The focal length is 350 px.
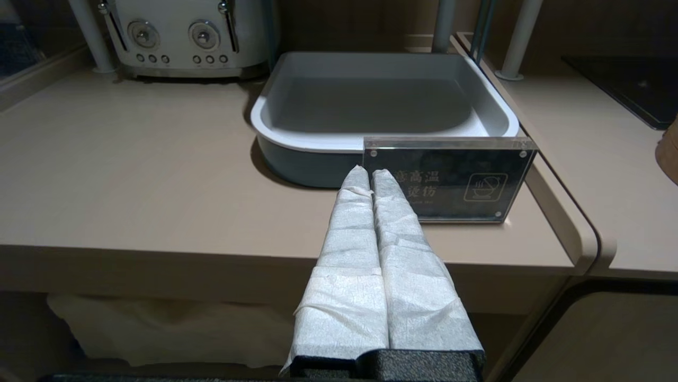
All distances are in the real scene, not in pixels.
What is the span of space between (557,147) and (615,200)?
4.20 inches

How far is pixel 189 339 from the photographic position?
46.2 centimetres

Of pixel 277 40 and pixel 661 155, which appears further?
pixel 277 40

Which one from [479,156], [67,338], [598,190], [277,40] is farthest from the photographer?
[277,40]

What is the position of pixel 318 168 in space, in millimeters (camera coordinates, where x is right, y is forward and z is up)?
(-23, 374, 30)

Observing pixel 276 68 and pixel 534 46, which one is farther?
pixel 534 46

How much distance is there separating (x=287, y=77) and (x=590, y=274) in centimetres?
48.9

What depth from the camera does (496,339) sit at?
1.317 feet

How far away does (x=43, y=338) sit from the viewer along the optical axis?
468 millimetres

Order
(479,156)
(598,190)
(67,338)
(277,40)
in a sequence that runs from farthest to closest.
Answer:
(277,40), (67,338), (598,190), (479,156)

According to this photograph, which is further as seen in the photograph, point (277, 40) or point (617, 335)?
point (277, 40)

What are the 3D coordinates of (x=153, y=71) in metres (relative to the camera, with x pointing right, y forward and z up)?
(-0.329, 0.606, 0.220)

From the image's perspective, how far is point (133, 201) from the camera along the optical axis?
14.79 inches

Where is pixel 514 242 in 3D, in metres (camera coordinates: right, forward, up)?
(0.168, 0.332, -0.045)

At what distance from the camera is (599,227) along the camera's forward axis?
31.4 cm

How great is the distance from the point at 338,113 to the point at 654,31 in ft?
2.493

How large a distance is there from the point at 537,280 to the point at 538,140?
0.615 feet

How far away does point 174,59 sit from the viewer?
0.590 m

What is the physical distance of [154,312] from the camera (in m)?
0.435

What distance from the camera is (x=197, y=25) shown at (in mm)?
553

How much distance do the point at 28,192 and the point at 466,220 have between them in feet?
1.582

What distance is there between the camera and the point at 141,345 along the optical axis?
1.548 feet

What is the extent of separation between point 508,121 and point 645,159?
0.195 meters
